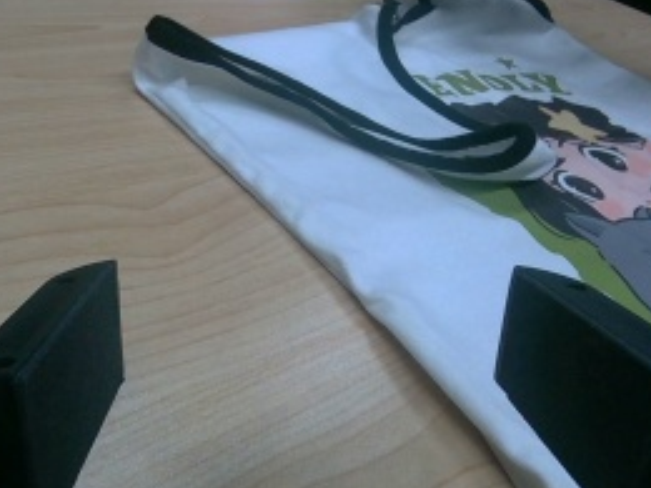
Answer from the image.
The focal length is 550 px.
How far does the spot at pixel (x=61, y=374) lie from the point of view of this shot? Around 69 mm.
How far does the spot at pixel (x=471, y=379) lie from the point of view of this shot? Around 156 mm.
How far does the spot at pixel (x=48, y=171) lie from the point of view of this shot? Around 188 mm.
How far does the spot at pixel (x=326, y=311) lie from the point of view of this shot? Around 170 mm.
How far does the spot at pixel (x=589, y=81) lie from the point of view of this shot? Around 389 mm.
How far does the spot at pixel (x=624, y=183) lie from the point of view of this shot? Around 280 mm.
